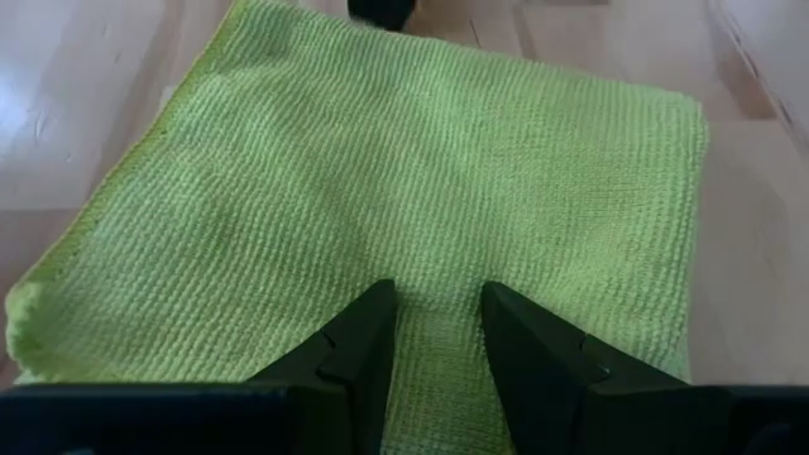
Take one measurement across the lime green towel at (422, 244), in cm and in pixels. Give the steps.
Actual size ≈ 14.4 cm
Opposite edges: (105, 181), (687, 298)
Size in pixels = √((687 − 105)² + (298 − 181)²) = 594 px
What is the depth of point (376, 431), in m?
0.077
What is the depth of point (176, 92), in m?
0.117
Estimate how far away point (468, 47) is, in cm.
12.8
